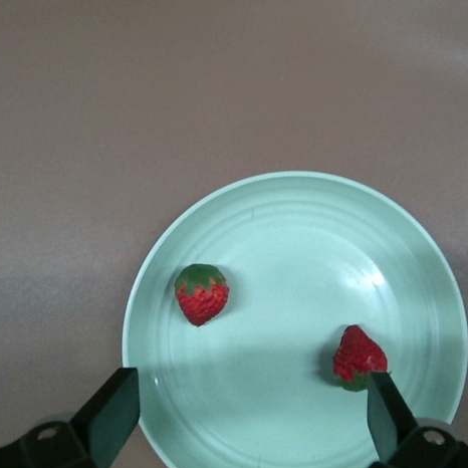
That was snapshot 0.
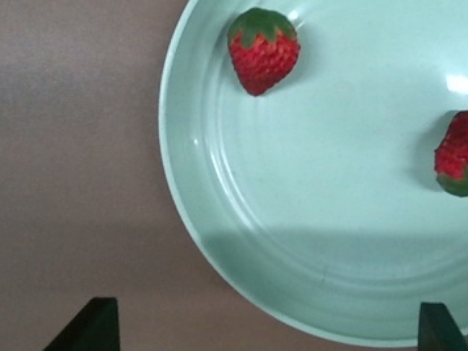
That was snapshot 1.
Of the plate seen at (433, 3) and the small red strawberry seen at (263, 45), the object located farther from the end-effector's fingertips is the plate.
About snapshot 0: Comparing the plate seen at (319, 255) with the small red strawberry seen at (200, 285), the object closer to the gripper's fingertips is the small red strawberry.
